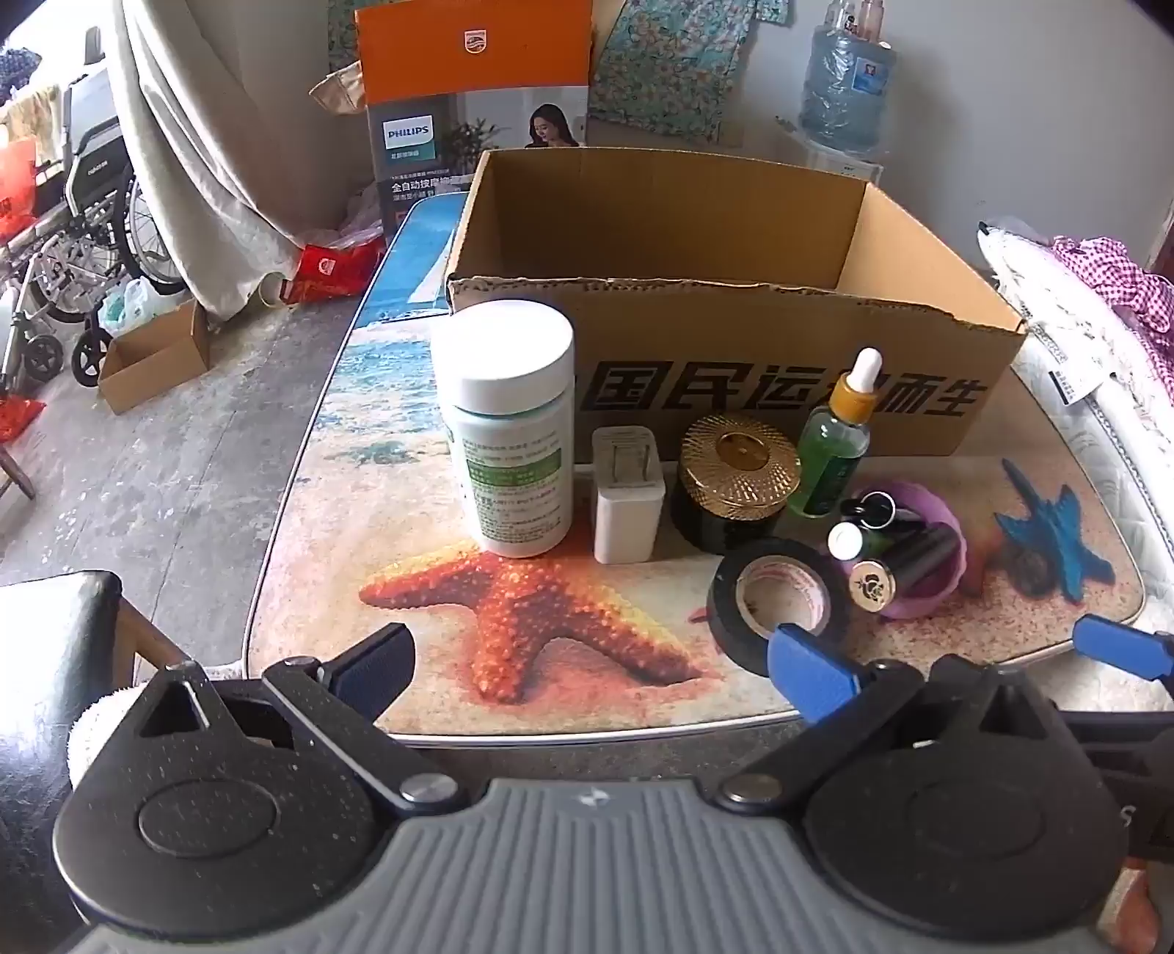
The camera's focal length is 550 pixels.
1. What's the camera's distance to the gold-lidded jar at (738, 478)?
24cm.
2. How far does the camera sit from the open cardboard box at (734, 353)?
24cm.
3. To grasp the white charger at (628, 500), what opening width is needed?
3cm.
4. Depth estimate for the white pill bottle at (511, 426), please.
20cm.
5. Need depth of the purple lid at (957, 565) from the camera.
24cm.
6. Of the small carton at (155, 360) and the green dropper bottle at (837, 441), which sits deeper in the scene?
The small carton.
